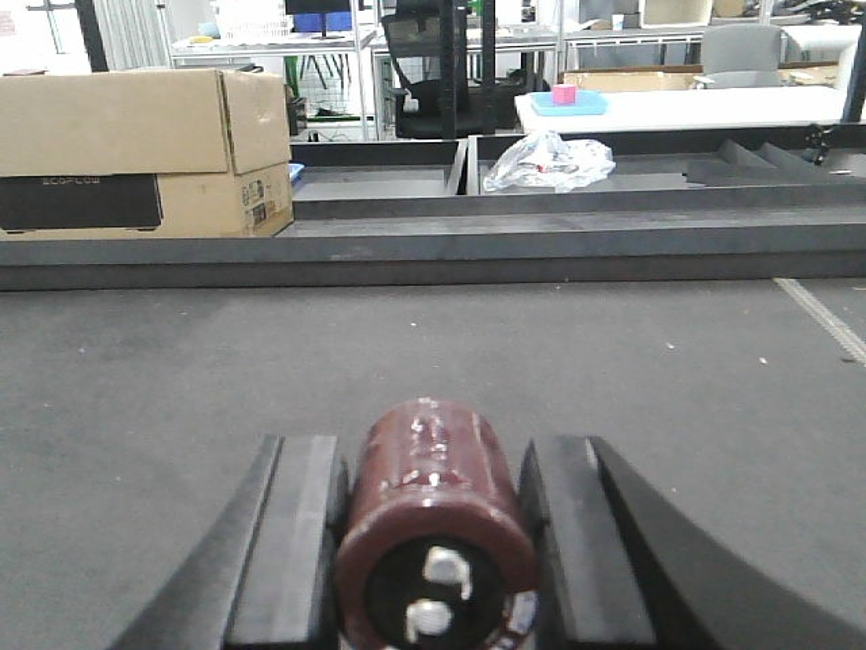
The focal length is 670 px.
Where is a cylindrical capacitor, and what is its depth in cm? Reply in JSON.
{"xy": [433, 528], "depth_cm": 9.1}
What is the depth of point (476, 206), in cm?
111.9
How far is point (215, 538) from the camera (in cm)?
8.6
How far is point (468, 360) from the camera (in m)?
0.736
